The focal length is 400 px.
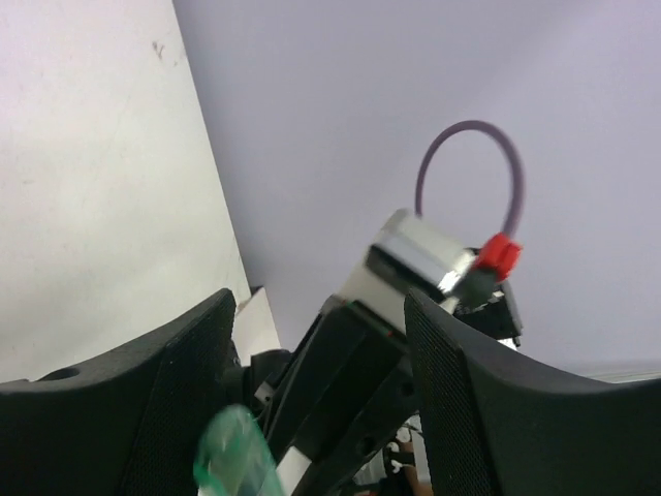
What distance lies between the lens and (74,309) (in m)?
0.374

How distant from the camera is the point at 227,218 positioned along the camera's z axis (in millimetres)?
746

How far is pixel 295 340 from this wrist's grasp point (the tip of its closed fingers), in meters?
0.736

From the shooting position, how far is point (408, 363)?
0.194m

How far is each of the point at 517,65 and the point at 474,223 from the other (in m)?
0.275

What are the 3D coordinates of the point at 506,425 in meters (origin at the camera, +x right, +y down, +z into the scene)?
(0.027, 0.027, 0.063)

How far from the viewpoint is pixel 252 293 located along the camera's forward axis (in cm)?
81.4

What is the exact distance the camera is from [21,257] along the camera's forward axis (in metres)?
0.330

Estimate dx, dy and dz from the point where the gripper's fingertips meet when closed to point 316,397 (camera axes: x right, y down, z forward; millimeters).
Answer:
(-2, 47, 47)

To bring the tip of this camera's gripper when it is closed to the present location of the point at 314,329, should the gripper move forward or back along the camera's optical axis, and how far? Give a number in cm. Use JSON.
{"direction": "forward", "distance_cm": 5.7}

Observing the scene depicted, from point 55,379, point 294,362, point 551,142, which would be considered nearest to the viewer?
point 55,379

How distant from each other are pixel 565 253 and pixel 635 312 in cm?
17.7

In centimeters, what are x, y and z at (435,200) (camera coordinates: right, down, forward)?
(18.2, -9.3, 74.5)

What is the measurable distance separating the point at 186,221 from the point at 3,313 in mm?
308

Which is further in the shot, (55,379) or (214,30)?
(214,30)

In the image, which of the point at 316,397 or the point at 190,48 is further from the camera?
the point at 190,48

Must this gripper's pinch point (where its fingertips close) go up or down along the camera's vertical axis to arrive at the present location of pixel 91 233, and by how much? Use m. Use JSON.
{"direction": "up", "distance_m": 0.043}

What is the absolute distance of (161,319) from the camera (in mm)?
501

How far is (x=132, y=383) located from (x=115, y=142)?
478mm

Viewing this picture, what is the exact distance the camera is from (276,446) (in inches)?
7.42

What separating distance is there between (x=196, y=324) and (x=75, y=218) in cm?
36.2

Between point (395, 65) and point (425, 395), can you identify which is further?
point (395, 65)

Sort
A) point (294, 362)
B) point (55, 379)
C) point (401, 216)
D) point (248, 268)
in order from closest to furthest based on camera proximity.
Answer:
point (55, 379), point (401, 216), point (294, 362), point (248, 268)

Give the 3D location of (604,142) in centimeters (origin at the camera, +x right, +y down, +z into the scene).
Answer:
(45.3, -18.4, 67.4)

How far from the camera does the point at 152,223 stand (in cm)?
51.4

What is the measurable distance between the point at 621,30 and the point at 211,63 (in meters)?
0.684

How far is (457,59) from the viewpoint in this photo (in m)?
0.680
